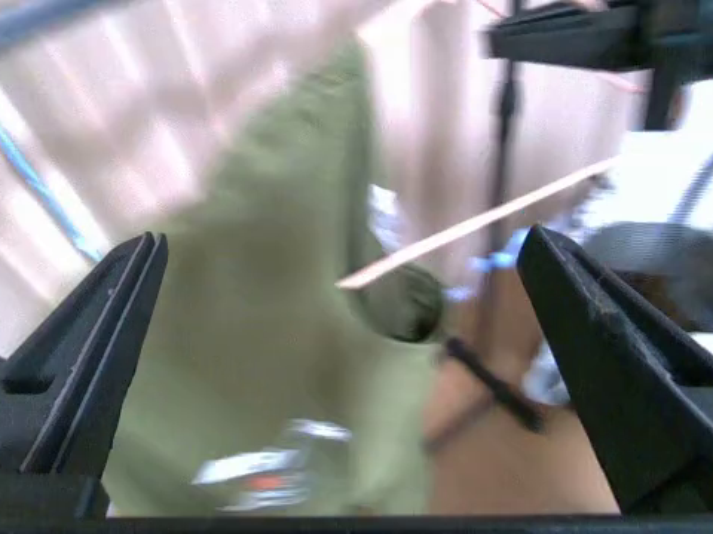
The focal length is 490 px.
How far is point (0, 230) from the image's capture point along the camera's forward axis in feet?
2.09

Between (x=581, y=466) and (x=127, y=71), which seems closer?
(x=127, y=71)

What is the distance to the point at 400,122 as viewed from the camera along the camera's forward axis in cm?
89.8

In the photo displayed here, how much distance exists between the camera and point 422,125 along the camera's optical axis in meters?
0.92

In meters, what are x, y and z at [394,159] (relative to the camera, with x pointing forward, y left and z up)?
(0.964, -0.071, 0.213)

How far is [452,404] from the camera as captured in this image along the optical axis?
126.5 centimetres

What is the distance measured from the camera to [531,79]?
1051mm

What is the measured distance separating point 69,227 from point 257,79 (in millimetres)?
346

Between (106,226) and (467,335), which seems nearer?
(106,226)

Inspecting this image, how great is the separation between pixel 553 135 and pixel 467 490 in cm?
85.7

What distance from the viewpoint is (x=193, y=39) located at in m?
0.64

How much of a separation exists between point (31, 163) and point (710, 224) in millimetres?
1312

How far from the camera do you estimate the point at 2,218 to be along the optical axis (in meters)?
0.62

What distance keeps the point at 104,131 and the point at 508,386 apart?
42.96 inches

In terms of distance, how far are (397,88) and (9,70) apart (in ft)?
1.90

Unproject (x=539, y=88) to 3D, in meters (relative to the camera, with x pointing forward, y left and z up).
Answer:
(1.072, -0.385, 0.382)

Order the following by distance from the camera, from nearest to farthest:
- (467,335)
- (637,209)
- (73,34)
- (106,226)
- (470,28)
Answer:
(73,34) < (106,226) < (470,28) < (637,209) < (467,335)

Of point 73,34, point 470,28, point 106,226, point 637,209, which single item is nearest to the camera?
point 73,34

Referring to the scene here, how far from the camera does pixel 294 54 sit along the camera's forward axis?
0.70 metres

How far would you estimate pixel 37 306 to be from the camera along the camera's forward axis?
748 millimetres

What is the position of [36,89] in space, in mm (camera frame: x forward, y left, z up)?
(538, 382, 213)

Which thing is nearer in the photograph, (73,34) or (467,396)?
(73,34)

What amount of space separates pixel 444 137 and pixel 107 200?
0.63 meters
